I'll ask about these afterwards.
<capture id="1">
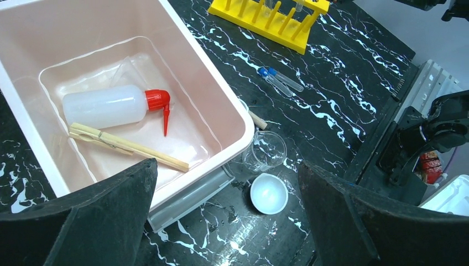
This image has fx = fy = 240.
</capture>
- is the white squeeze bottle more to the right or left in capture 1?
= left
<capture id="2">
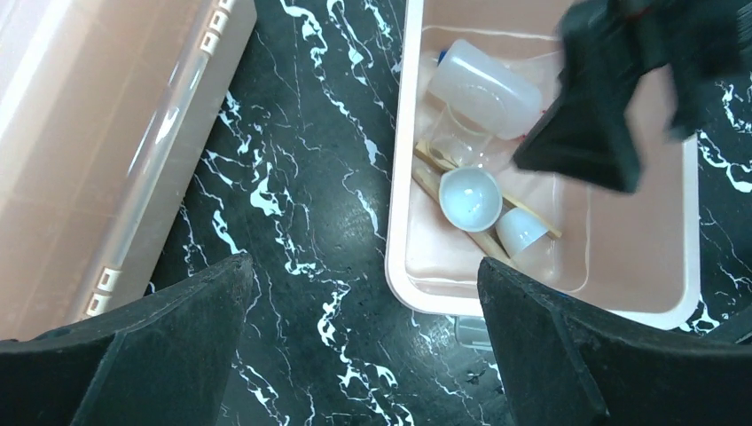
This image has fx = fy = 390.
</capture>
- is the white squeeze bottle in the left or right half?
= right
